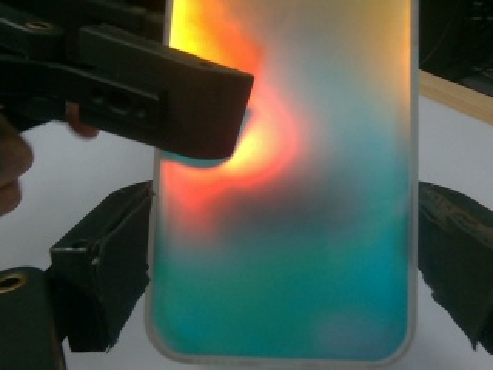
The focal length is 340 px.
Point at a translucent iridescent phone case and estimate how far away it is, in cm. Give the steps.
Location: (282, 261)
Opposite edges: (155, 179), (414, 183)
Span in pixels = √((414 − 155)² + (183 − 179)²) = 259 px
Actual span ≈ 6.5 cm
Distance from the camera = focal length × actual span / span in pixels = 340 × 6.5 / 259 = 8.5 cm
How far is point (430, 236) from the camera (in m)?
0.082
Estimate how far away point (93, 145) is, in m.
0.355
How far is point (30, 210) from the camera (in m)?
0.293
